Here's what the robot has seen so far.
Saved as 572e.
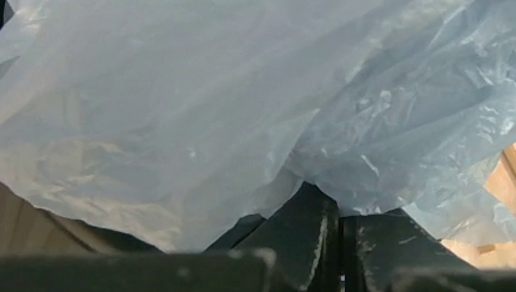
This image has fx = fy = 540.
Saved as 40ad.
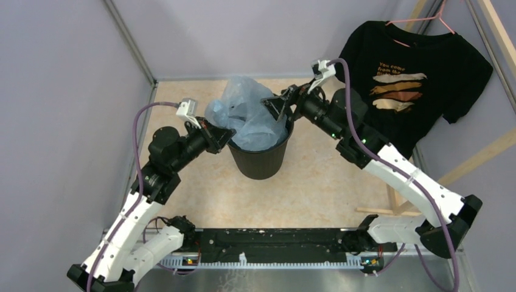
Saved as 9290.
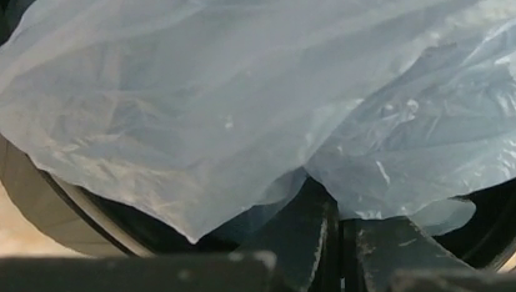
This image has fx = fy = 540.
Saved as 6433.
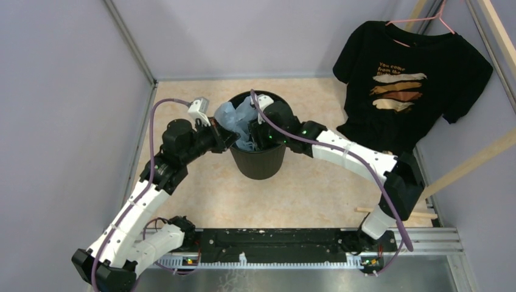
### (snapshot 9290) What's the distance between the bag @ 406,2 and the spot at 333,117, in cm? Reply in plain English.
About 2.7 centimeters, straight-line.

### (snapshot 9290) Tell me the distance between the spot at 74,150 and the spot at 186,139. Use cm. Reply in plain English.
2.6 centimeters or so.

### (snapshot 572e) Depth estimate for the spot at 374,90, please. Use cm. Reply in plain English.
Roughly 10.7 centimeters from the viewpoint.

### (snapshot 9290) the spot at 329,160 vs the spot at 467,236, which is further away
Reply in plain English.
I'd go with the spot at 467,236.

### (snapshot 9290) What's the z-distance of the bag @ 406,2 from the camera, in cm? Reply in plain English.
Around 10.0 centimeters.

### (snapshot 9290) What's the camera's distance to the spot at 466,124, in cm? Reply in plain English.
Roughly 10.4 centimeters from the viewpoint.

